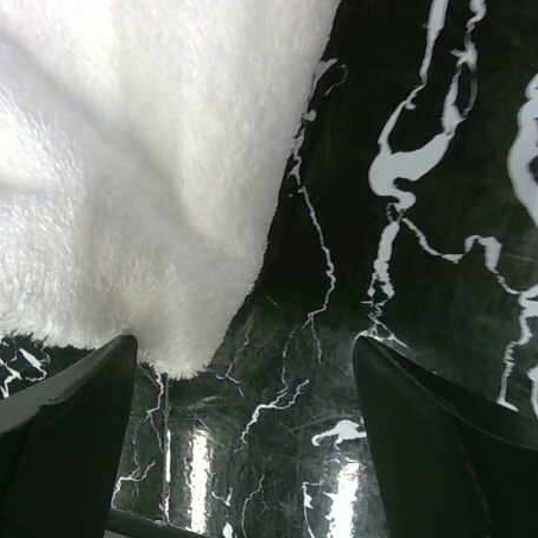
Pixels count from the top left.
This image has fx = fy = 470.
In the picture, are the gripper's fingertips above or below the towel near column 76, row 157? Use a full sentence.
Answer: The gripper's fingertips appear below the towel near column 76, row 157 in the picture.
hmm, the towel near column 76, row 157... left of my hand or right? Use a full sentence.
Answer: Relative to my fingers, the towel near column 76, row 157 is on my left.
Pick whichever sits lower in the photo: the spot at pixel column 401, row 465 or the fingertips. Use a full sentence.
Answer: The spot at pixel column 401, row 465 is lower in the photo.
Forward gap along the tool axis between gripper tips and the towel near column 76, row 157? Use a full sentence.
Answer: The axial distance from the jaws to the towel near column 76, row 157 is 51mm.
